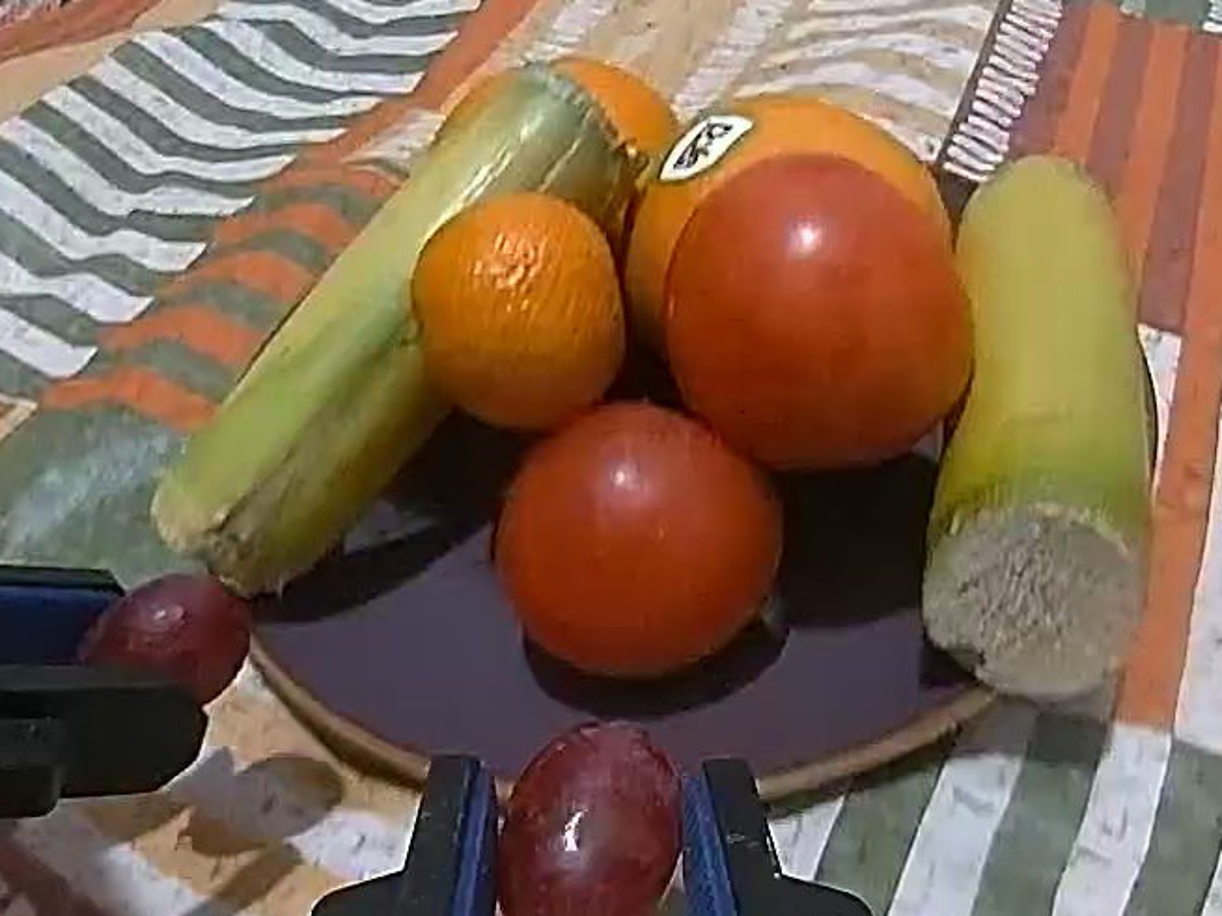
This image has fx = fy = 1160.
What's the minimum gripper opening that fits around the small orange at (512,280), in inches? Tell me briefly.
About 1.3 inches across.
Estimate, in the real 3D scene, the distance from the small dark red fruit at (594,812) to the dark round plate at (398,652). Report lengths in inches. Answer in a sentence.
The distance is about 3.6 inches.
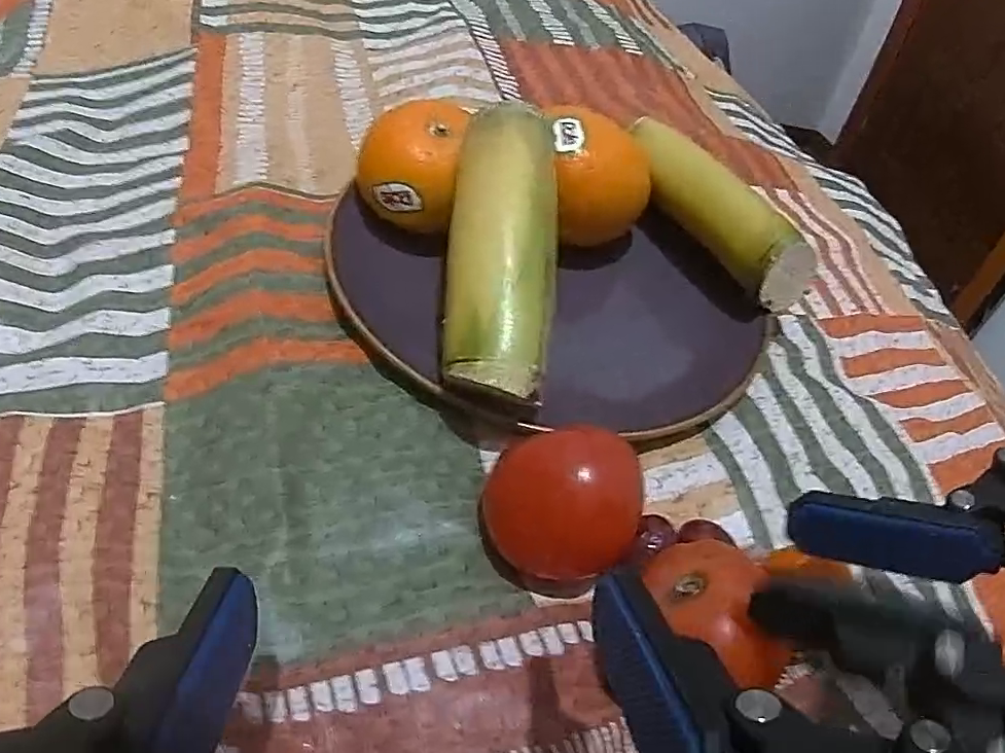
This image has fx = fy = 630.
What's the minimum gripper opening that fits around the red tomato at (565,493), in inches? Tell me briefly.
About 1.8 inches across.
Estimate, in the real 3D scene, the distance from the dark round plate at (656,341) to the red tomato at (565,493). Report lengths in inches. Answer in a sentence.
The distance is about 4.4 inches.
